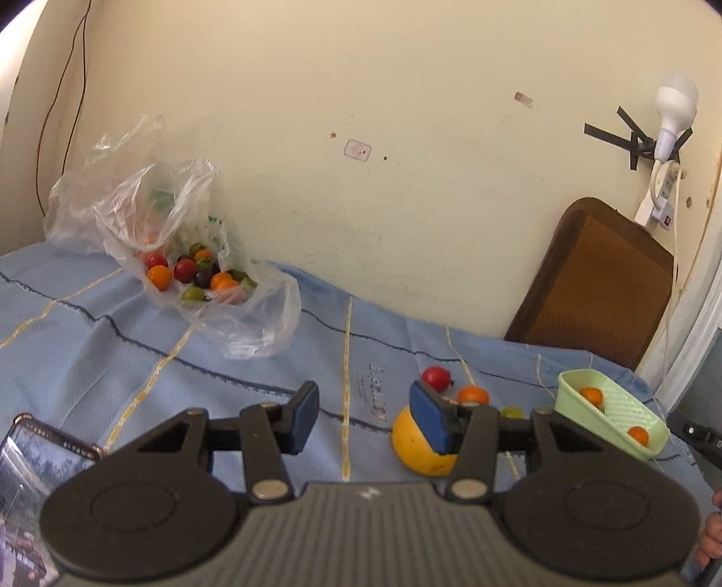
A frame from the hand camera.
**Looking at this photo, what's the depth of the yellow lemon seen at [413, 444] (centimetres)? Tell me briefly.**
22.1 cm.

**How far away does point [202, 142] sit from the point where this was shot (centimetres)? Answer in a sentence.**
The depth is 41.1 cm.

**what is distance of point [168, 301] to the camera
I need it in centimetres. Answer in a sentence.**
I'd estimate 28.9 cm.

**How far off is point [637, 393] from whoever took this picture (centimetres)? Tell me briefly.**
Depth: 51.6 cm.

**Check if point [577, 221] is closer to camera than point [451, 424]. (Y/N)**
N.

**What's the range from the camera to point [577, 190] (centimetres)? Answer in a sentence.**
That's 45.0 cm.

